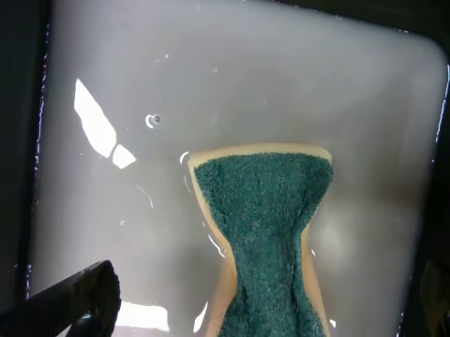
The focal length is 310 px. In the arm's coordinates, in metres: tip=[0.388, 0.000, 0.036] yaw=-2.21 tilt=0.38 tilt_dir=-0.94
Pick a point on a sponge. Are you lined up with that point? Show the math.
Sponge: at (261, 182)
Where the gripper would land: (265, 267)
Error right in the image ≈ -0.001 m
Error up in the image ≈ 0.029 m
Image right, in the arm's axes = (cos(yaw), sin(yaw)) = (cos(-2.21), sin(-2.21)) = (-0.597, -0.803)
Image up, in the arm's axes = (-sin(yaw), cos(yaw)) = (0.803, -0.597)
Move = error right × image right + error up × image up = -0.001 × (-0.597, -0.803) + 0.029 × (0.803, -0.597) = (0.024, -0.017) m
Goal = tip + move = (0.388, 0.000) + (0.024, -0.017) = (0.412, -0.017) m
Length of the move = √(0.024² + (-0.017)²) = 0.029 m
Lined up (within 0.02 m)? 0.029 ≥ 0.02, so no
